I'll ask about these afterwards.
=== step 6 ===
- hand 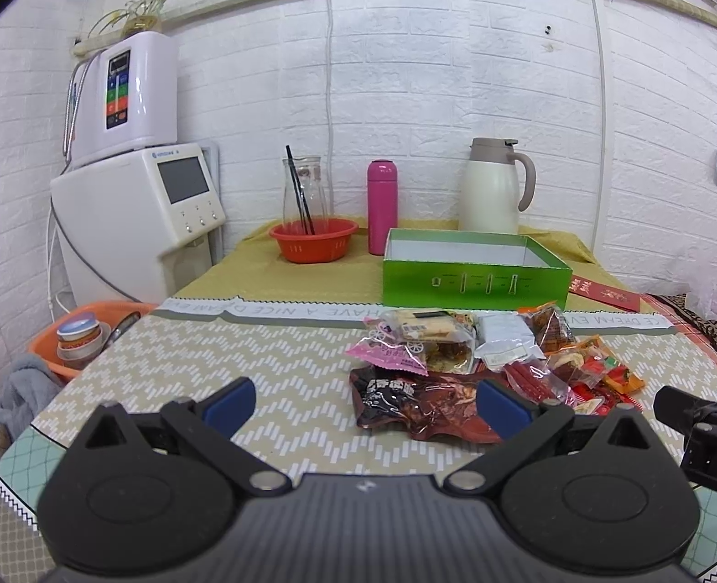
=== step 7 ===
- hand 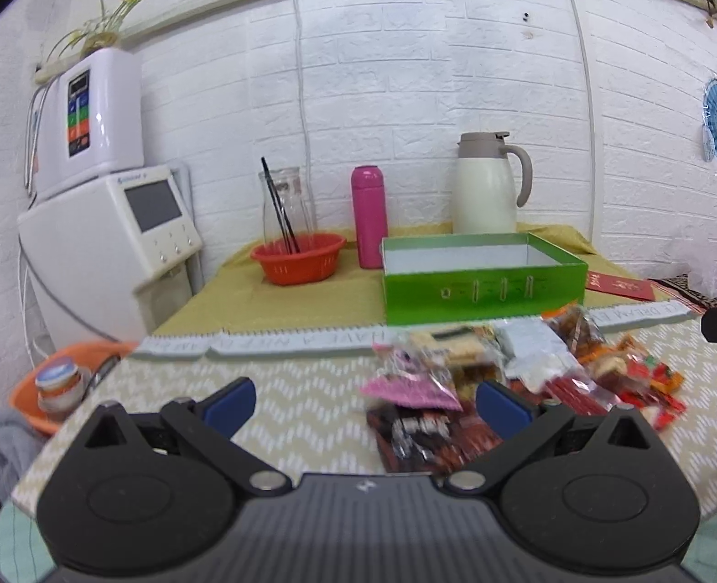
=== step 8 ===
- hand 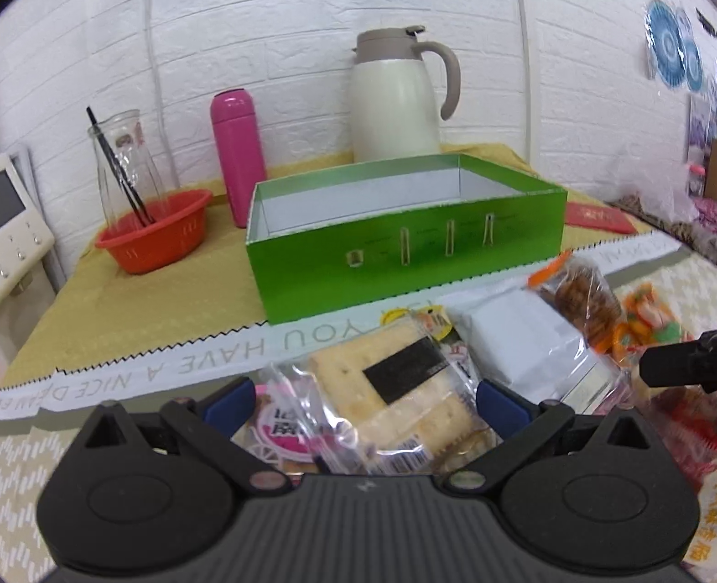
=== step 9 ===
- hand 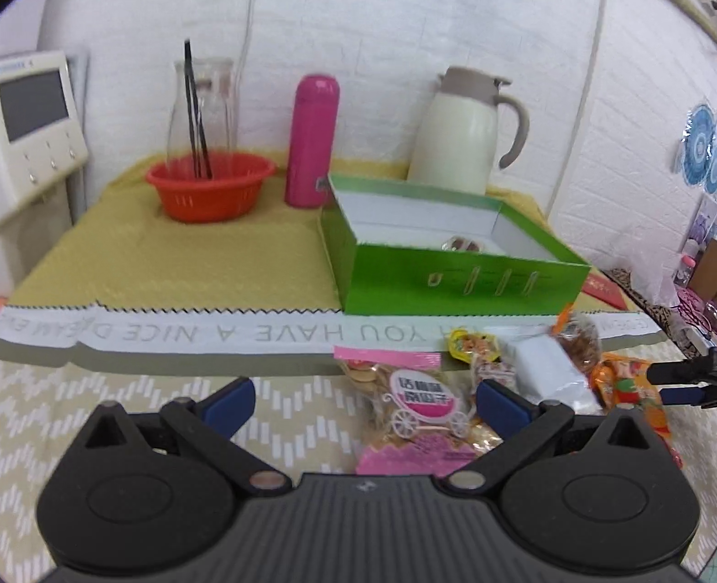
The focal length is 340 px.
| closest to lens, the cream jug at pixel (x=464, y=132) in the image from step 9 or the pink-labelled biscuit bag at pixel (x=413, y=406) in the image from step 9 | the pink-labelled biscuit bag |
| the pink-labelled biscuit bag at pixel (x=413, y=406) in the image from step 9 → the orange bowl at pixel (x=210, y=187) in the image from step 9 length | 31.4 centimetres |
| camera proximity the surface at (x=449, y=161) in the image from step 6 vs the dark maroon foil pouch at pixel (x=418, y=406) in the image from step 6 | the dark maroon foil pouch at pixel (x=418, y=406) in the image from step 6 |
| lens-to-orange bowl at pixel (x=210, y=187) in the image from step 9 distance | 34.3 centimetres |
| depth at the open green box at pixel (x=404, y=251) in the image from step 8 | 24.3 centimetres |
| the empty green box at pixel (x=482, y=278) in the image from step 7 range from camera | 38.5 centimetres |
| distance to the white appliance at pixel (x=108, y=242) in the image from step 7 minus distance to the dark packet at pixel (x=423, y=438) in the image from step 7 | 28.4 centimetres |
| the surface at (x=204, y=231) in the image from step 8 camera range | 42.8 centimetres |
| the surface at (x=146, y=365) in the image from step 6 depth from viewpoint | 33.7 centimetres |
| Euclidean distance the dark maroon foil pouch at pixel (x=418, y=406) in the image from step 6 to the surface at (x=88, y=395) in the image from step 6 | 35.1 centimetres |
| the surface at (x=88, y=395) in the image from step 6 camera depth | 27.6 centimetres |
